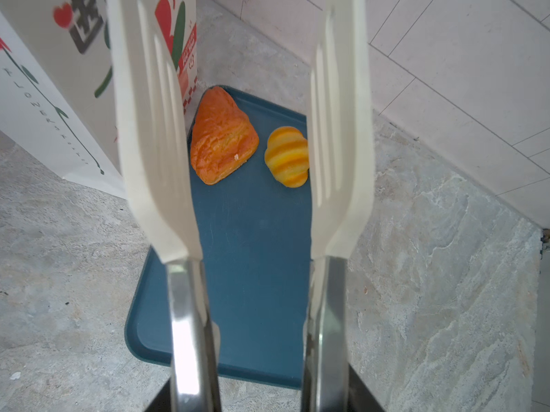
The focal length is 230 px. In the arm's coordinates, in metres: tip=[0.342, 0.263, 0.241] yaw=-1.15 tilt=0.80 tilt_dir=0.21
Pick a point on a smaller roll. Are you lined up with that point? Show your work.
Smaller roll: at (287, 157)
Spot straight below the gripper: (221, 318)
Gap right in the image ≈ 0.081 m
Gap up in the image ≈ 0.200 m
Image right, in the arm's axes = (cos(yaw), sin(yaw)) = (cos(-1.15), sin(-1.15)) = (0.408, -0.913)
Image up, in the arm's axes = (-sin(yaw), cos(yaw)) = (0.913, 0.408)
Move = gap right * image right + gap up * image up = 0.081 * (0.408, -0.913) + 0.200 * (0.913, 0.408) = (0.216, 0.008) m
Target = tip + move = (0.342, 0.263) + (0.216, 0.008) = (0.558, 0.271) m
Length of the move = sqrt(0.216^2 + 0.008^2) = 0.216 m
Lined up (within 0.02 m)? 0.216 >= 0.02, so no
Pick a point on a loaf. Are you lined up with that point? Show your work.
Loaf: at (223, 137)
Spot straight below the gripper: (221, 318)
Gap right in the image ≈ -0.010 m
Gap up in the image ≈ 0.219 m
Image right, in the arm's axes = (cos(yaw), sin(yaw)) = (cos(-1.15), sin(-1.15)) = (0.408, -0.913)
Image up, in the arm's axes = (-sin(yaw), cos(yaw)) = (0.913, 0.408)
Move = gap right * image right + gap up * image up = -0.010 * (0.408, -0.913) + 0.219 * (0.913, 0.408) = (0.196, 0.098) m
Target = tip + move = (0.342, 0.263) + (0.196, 0.098) = (0.538, 0.361) m
Length of the move = sqrt(0.196^2 + 0.098^2) = 0.219 m
Lined up (within 0.02 m)? 0.219 >= 0.02, so no
